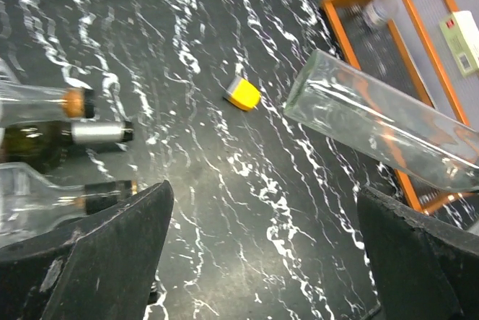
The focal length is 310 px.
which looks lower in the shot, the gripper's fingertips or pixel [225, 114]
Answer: In the shot, the gripper's fingertips appear lower than pixel [225, 114].
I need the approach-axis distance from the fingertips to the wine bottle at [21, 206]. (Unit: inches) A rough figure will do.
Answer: 2 in.
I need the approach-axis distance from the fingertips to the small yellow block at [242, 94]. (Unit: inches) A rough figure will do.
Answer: 13 in.
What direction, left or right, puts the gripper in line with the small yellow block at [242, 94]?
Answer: Left, judging by the image.
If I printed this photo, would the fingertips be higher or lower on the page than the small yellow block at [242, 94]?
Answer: The fingertips are lower in the photo.
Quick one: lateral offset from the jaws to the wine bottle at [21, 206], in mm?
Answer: 205 mm left, more or less.
